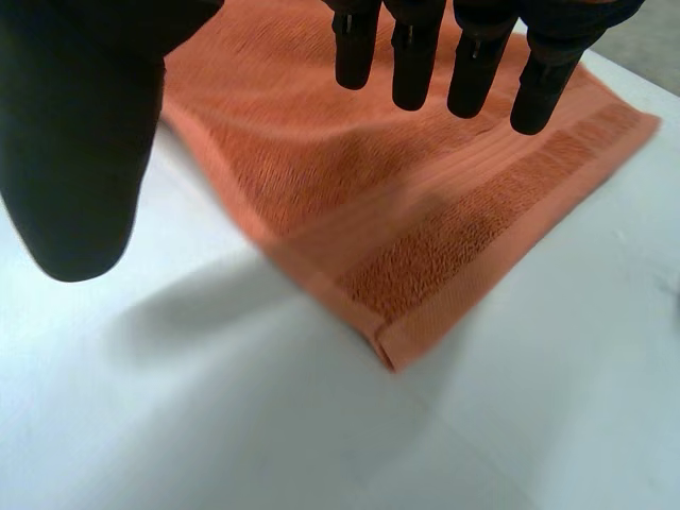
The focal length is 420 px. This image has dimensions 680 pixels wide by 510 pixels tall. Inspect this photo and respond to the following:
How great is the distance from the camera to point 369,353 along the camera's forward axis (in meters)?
0.16
